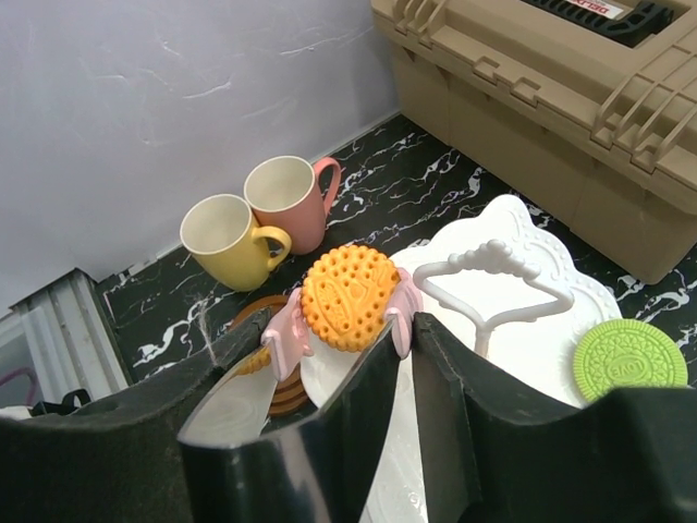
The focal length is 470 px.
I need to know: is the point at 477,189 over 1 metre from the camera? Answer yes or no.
No

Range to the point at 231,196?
Somewhere near 0.527 metres.

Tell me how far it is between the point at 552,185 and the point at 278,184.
My estimate is 0.308 metres.

